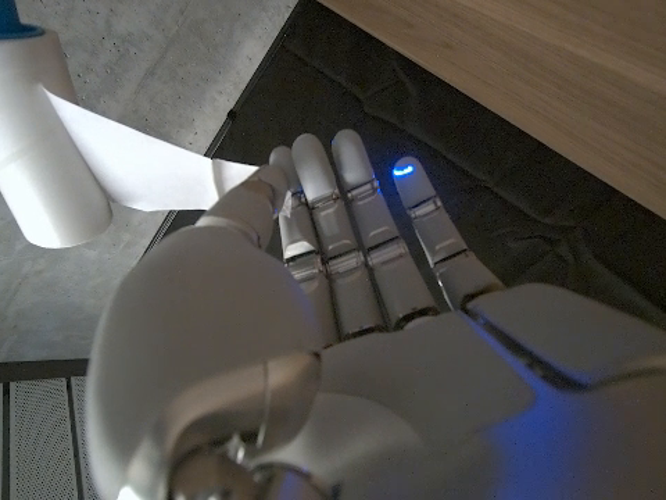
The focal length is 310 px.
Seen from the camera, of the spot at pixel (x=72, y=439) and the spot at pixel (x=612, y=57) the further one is the spot at pixel (x=72, y=439).
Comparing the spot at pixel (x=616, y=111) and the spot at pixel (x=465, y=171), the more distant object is the spot at pixel (x=465, y=171).
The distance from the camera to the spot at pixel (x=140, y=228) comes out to 37 in.
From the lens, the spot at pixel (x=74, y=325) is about 41 in away.
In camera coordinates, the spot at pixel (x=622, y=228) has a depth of 14 in.
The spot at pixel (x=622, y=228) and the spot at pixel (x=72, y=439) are 58 in apart.
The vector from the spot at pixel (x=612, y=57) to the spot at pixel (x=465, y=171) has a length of 7 in.
